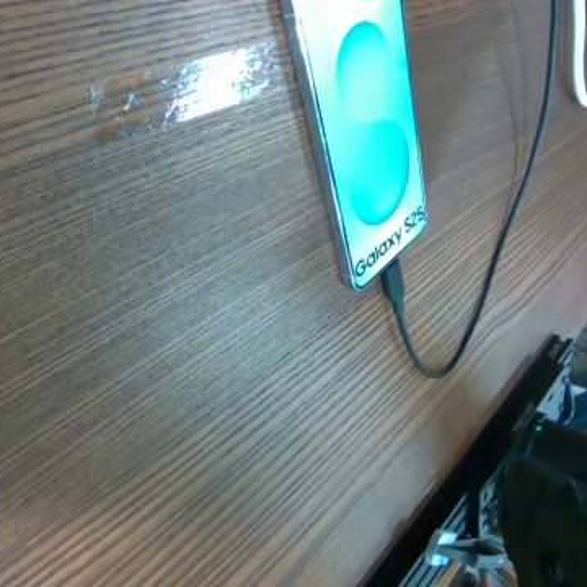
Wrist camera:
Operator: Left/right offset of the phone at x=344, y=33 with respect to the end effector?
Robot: Right: 40 millimetres.
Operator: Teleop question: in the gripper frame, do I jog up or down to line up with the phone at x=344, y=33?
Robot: Up.
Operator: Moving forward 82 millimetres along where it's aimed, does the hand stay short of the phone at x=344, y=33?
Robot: Yes.
